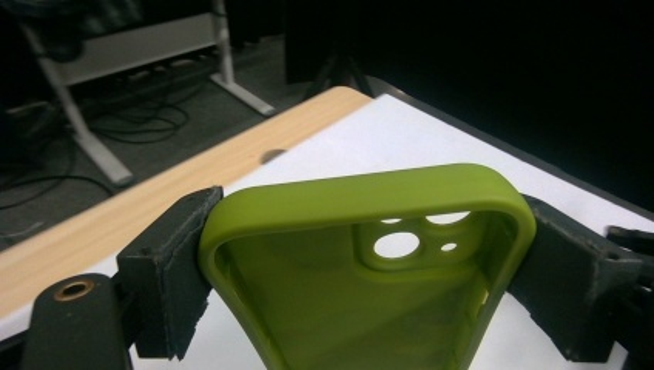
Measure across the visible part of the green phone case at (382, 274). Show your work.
Actual span ≈ 7.2 cm
Opposite edges: (219, 292), (520, 259)
Span in the image = sqrt((520 - 219)^2 + (292 - 259)^2) = 303 px
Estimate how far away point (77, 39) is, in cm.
78.9
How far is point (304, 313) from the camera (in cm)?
10.2
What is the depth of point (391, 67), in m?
1.49
